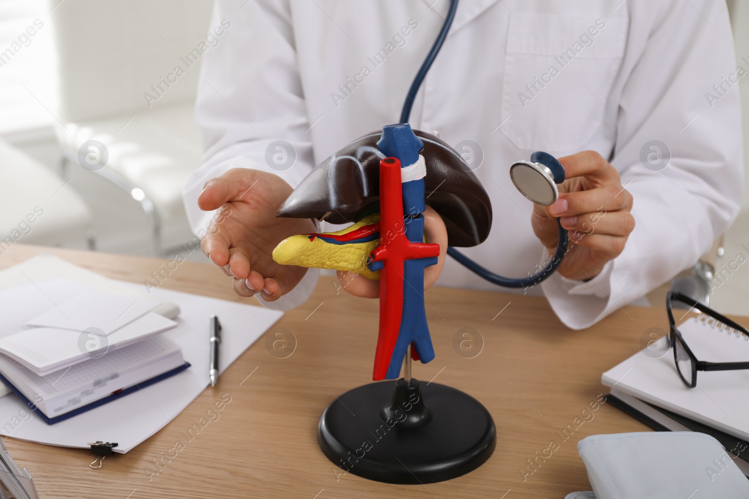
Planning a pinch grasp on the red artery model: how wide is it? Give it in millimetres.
about 55mm

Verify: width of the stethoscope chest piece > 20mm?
yep

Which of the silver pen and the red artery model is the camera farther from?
the silver pen

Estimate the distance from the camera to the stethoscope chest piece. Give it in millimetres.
about 716mm

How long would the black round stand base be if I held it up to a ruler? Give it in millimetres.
about 156mm

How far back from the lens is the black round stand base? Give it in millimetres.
about 771mm

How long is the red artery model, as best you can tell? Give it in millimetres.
about 180mm

